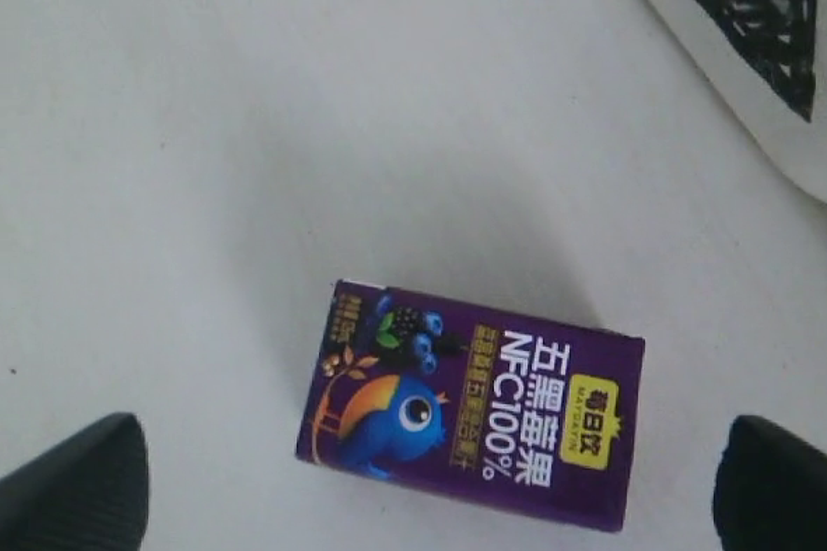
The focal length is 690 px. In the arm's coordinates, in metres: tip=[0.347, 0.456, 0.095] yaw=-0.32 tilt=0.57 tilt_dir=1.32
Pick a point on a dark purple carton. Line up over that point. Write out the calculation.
Dark purple carton: pixel (496, 409)
Spot straight below the gripper: (444, 449)
Offset right in the picture ≈ 0.013 m
Offset up in the picture ≈ 0.011 m
Picture right, in the arm's axes = (cos(yaw), sin(yaw)) = (cos(-0.32), sin(-0.32)) = (0.949, -0.315)
Picture up, in the arm's axes = (-sin(yaw), cos(yaw)) = (0.315, 0.949)
Move = offset right × picture right + offset up × picture up = 0.013 × (0.949, -0.315) + 0.011 × (0.315, 0.949) = (0.016, 0.006) m
Goal = tip + move = (0.347, 0.456) + (0.016, 0.006) = (0.363, 0.462) m
Length of the move = √(0.016² + 0.006²) = 0.017 m
Lined up already (within 0.02 m)? 0.017 < 0.02, so yes
